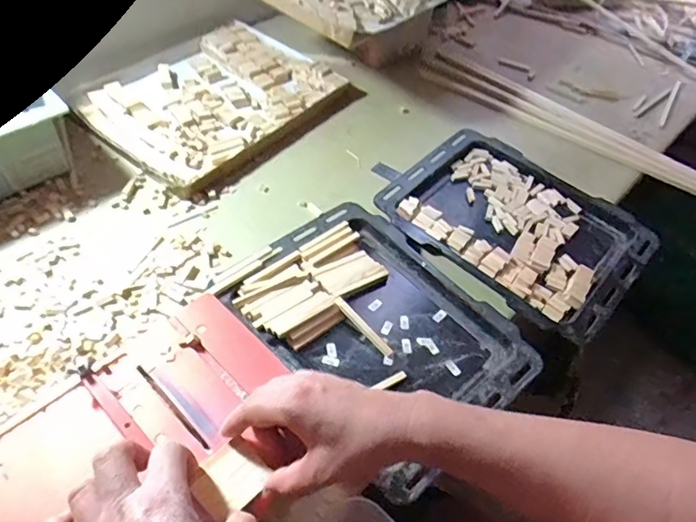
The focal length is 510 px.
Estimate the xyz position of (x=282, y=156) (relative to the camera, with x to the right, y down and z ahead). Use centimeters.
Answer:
(-10.7, -16.9, 82.9)

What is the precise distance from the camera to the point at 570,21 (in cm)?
122.1

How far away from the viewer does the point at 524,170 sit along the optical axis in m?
0.815

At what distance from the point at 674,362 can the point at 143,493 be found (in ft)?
4.717

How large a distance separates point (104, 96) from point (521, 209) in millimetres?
709

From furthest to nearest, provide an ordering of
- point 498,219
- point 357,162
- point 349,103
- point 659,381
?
point 659,381, point 349,103, point 357,162, point 498,219

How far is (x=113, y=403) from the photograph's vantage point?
0.419 m

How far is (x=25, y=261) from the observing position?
26.01 inches

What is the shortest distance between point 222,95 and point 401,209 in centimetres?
40.7

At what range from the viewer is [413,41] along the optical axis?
105.5 centimetres

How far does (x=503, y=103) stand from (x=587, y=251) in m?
0.372

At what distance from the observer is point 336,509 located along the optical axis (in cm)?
49.3

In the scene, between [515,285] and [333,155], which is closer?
[515,285]

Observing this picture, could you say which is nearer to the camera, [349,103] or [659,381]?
[349,103]

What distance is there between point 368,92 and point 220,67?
284 millimetres

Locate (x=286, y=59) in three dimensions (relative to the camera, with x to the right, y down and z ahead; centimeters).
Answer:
(-11.9, -38.7, 98.5)

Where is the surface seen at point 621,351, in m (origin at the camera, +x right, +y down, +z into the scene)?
(0.719, 0.239, 1.352)

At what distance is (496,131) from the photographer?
0.983 metres

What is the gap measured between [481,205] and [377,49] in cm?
45.2

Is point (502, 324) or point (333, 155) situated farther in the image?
point (333, 155)

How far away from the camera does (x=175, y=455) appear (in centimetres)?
35.3

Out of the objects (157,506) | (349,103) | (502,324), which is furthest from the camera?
(349,103)

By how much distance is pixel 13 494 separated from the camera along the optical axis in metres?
0.384
